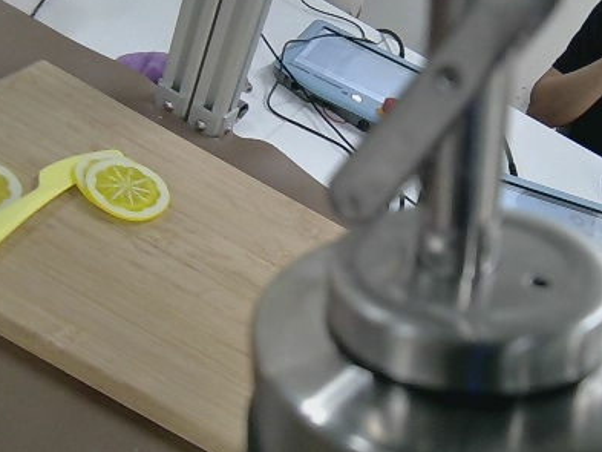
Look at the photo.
At what distance from the camera does point <336, 60> appear? Tell me briefly. Somewhere near 105.2 cm.
Give the depth of point <85, 294> relative to the camera. Tell me briefly. It's 44.2 cm away.
From the camera, how far is point <209, 65>? Tell me briefly. I'd estimate 60.7 cm.
